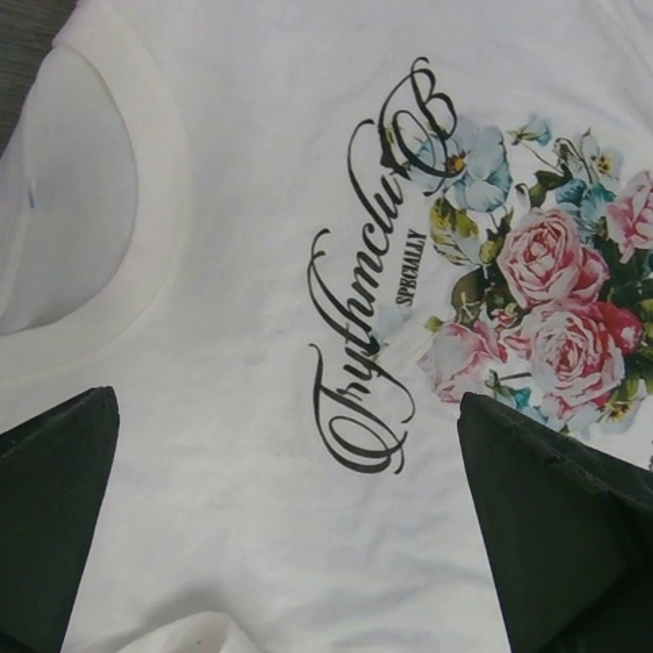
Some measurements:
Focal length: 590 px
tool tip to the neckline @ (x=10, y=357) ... 18.6 centimeters
